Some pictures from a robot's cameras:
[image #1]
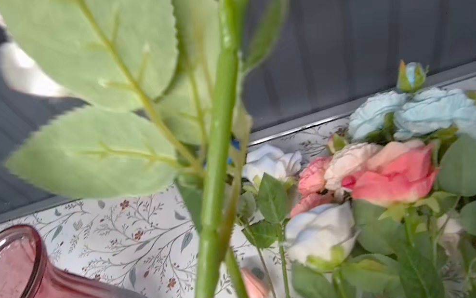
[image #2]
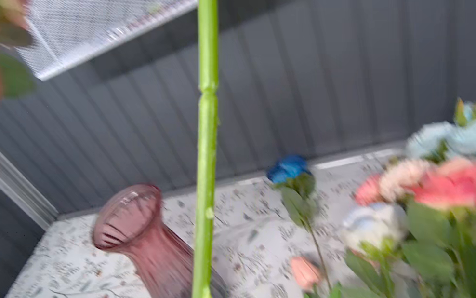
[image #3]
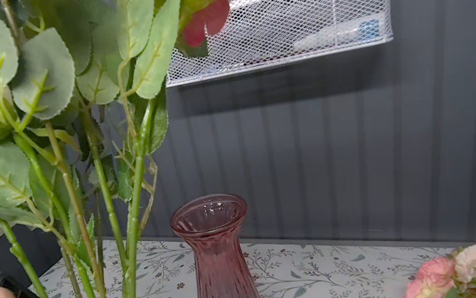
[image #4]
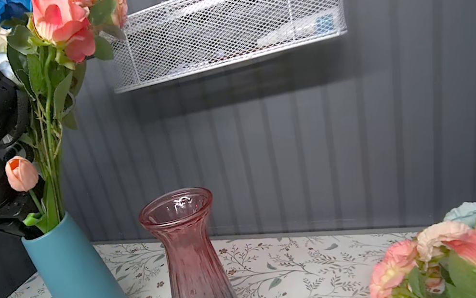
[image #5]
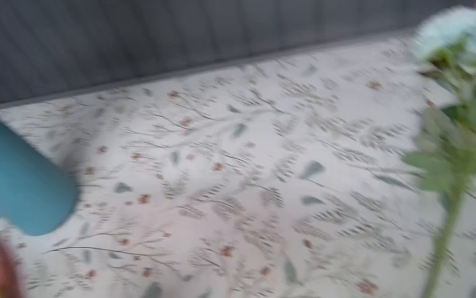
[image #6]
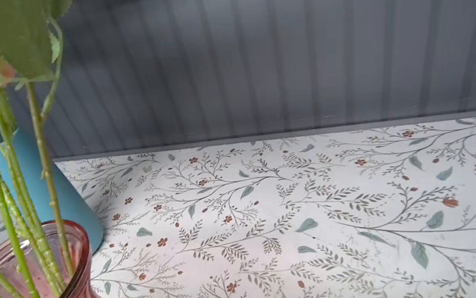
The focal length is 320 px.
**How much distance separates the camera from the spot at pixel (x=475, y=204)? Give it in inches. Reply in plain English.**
16.7 inches from the camera.

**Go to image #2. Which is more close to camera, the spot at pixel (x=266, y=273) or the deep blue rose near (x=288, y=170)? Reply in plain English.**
That would be the spot at pixel (x=266, y=273).

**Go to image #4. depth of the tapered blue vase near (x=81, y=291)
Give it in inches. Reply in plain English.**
The tapered blue vase near (x=81, y=291) sits about 17.9 inches away.

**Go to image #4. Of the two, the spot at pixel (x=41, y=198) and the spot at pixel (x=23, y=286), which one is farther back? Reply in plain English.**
Looks like the spot at pixel (x=23, y=286).

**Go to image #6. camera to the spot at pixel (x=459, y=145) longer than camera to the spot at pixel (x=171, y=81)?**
no

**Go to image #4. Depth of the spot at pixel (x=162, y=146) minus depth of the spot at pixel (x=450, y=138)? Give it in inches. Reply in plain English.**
It's 5.6 inches farther away.

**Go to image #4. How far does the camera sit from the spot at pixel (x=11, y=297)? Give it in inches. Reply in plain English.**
I'd estimate 26.6 inches.

